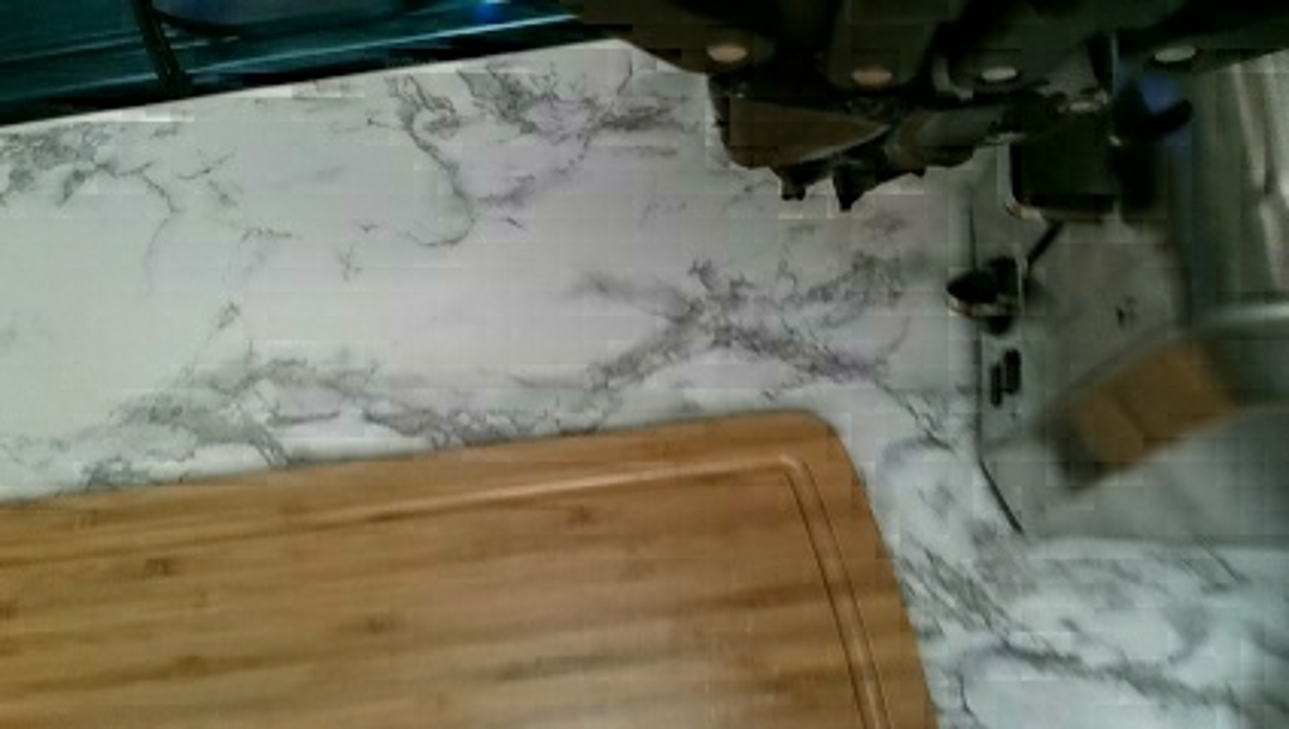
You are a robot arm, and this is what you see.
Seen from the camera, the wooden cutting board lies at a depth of 14 inches.
